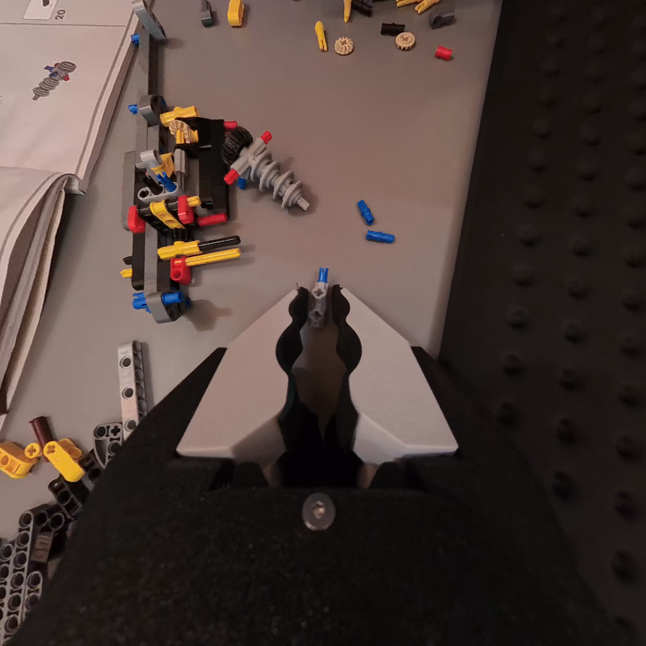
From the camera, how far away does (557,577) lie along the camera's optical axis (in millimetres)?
45

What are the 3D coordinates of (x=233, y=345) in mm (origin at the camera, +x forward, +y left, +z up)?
(98, 32, -8)

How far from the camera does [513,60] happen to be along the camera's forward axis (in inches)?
6.41

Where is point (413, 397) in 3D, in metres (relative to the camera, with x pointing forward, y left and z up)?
(0.077, -0.026, -0.021)

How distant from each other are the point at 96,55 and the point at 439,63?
243 mm

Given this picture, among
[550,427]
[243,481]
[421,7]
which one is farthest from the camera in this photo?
[421,7]

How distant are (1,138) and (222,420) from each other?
26.6cm

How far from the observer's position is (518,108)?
152 millimetres

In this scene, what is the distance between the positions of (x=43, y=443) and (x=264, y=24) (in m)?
0.306

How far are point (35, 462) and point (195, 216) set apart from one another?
15.2cm

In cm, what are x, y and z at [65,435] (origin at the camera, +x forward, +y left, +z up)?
(14.3, 13.6, -5.9)

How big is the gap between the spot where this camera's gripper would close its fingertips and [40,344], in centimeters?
16.3

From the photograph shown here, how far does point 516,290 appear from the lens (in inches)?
5.04

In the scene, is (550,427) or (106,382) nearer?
(550,427)

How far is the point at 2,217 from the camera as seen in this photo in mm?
149

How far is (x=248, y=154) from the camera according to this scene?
15.1 cm

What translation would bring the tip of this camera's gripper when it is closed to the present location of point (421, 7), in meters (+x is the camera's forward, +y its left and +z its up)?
(0.038, -0.069, 0.208)

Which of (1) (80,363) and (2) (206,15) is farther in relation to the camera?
(2) (206,15)

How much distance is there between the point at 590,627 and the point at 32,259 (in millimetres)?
245

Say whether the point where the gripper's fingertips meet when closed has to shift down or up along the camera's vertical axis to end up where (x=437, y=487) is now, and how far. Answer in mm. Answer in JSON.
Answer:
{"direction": "down", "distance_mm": 49}

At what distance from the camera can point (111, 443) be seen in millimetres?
134

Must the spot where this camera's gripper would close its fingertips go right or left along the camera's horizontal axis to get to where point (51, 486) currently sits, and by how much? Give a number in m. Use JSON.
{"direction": "left", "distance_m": 0.132}

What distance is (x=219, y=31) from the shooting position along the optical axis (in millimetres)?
201

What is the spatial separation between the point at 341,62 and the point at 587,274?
20.4 cm

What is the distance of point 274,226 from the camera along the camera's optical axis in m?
0.164

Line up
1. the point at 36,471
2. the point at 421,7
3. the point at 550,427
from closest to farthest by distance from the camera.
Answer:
the point at 550,427 → the point at 36,471 → the point at 421,7

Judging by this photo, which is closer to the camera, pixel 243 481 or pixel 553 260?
pixel 243 481
